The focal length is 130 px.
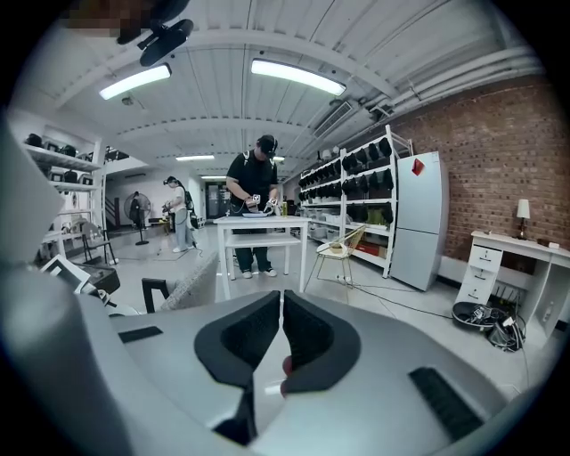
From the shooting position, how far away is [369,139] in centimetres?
214.7

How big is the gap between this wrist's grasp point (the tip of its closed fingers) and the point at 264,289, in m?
1.445

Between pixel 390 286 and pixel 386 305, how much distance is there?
1.362 feet

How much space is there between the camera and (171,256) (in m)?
2.032

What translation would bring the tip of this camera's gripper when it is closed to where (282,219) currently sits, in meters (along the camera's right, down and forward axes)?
(-0.028, -0.106, 1.008)

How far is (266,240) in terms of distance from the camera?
48.37 inches

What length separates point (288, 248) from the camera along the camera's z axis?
1652mm

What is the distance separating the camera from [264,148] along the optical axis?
1.166m

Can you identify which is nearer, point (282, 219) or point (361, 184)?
point (282, 219)

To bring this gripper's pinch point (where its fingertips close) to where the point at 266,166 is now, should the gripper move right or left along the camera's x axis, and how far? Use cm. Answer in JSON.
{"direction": "left", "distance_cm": 21.5}

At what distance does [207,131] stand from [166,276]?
3216mm

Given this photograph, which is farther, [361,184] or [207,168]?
[207,168]

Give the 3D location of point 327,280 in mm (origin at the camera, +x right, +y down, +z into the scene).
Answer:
(495, 667, 1555)

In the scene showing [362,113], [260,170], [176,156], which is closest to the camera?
[260,170]

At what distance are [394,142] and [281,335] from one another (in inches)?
98.65

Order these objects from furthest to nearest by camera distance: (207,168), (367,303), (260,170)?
(207,168)
(260,170)
(367,303)

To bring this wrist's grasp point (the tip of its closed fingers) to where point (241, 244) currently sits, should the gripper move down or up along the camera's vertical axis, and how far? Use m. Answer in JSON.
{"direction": "down", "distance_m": 0.100}

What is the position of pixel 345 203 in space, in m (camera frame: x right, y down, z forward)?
(1.013, -0.391, 2.226)

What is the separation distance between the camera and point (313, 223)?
3.344 metres

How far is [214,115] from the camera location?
2.086 m

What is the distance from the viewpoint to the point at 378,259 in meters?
1.691

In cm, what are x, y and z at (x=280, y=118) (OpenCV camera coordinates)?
(-14.8, -229.2, 243.8)

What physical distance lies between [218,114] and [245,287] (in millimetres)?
3156

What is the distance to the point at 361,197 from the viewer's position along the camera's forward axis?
2151mm

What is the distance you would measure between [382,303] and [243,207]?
1745 mm

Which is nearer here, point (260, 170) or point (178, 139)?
point (260, 170)

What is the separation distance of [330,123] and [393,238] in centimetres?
232.1
